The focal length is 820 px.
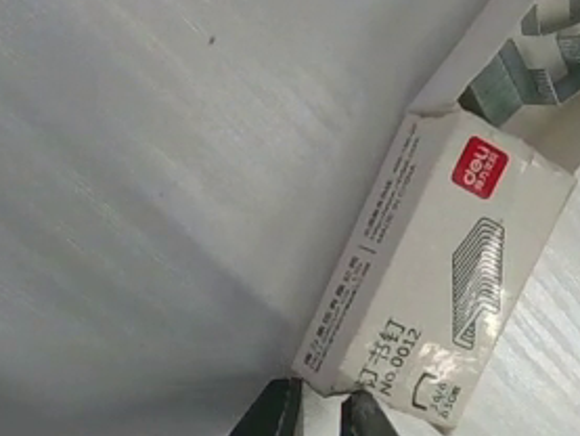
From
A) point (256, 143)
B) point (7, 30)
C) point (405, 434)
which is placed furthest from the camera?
point (405, 434)

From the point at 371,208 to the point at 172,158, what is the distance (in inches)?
1.46

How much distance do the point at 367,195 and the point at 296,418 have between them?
42 millimetres

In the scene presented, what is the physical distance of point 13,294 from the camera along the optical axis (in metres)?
0.123

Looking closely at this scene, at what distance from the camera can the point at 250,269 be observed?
0.140m

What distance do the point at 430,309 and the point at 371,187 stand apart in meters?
0.024

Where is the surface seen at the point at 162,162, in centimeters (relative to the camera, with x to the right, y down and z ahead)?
(-2.0, -0.8, 12.9)

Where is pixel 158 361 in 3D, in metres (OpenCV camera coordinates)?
(-0.022, 0.024, 0.136)

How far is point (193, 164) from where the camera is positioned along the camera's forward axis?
0.432 feet

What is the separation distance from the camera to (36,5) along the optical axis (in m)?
0.116

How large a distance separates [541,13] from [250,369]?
8.3 cm

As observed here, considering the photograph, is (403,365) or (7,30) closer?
(7,30)

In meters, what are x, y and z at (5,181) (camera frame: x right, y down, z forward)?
(-0.041, -0.005, 0.119)

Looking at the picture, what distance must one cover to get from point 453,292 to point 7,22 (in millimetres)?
82

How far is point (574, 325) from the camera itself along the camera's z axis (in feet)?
0.598

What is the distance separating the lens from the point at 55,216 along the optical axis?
0.123m

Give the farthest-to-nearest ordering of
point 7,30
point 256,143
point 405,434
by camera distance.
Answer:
1. point 405,434
2. point 256,143
3. point 7,30

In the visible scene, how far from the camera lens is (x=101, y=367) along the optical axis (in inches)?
5.17

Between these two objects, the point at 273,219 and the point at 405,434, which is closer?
the point at 273,219

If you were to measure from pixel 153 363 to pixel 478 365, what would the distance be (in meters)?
0.058

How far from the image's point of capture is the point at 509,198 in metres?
0.143

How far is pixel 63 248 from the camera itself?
125 millimetres

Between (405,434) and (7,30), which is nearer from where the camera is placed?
(7,30)
